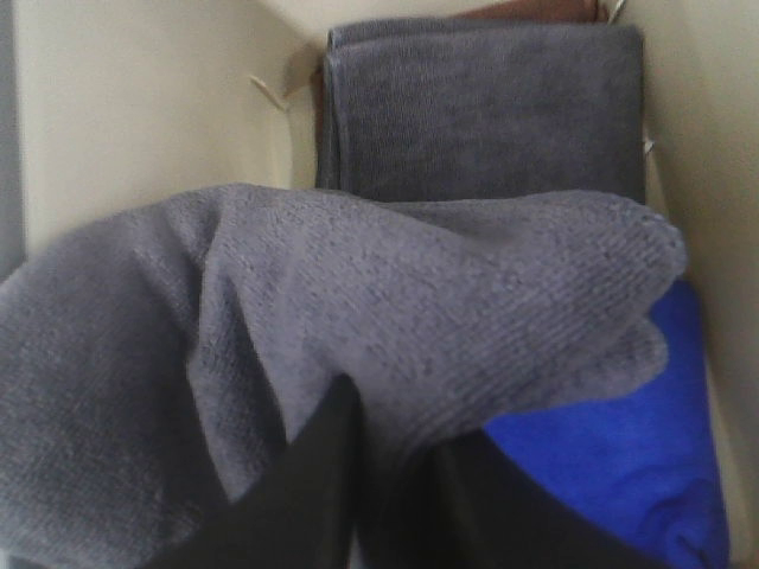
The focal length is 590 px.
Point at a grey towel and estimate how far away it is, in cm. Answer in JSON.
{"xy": [457, 109], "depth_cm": 30.6}
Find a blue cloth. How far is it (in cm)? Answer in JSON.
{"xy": [631, 461], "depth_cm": 29.9}
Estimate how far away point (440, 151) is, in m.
0.308
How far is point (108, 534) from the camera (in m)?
0.142
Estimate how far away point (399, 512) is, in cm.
9.3
